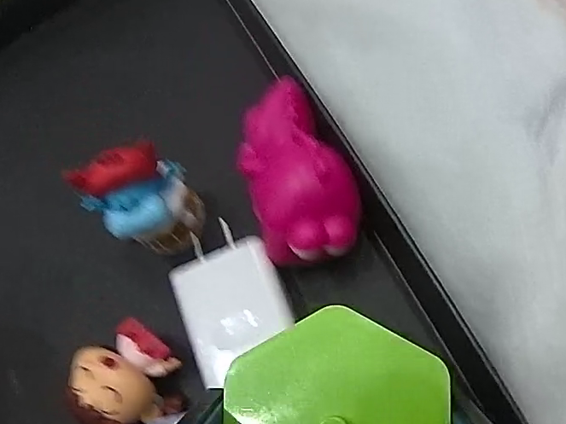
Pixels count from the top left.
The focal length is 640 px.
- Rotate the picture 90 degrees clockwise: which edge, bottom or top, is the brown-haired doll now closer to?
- Top.
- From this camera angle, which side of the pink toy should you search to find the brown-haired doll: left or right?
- Left.
